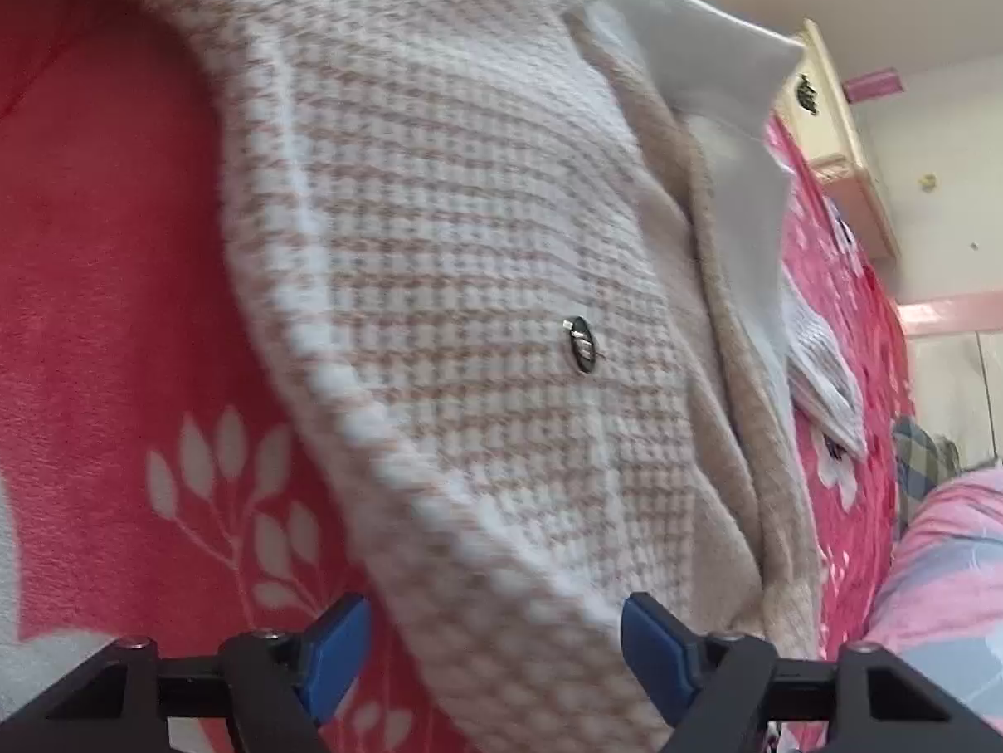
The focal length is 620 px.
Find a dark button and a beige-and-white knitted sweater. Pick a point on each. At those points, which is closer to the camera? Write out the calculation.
Dark button: pixel (579, 344), depth ≈ 27.7 cm
Beige-and-white knitted sweater: pixel (473, 224), depth ≈ 23.8 cm
Compare the depths: 23.8 < 27.7
Closer to the camera: beige-and-white knitted sweater
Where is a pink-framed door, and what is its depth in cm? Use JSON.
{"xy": [988, 307], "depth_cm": 108.3}
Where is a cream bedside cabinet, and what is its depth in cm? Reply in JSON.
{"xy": [839, 134], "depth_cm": 110.6}
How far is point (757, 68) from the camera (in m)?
0.400
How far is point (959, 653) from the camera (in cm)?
52.3
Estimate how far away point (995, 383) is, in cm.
104.5
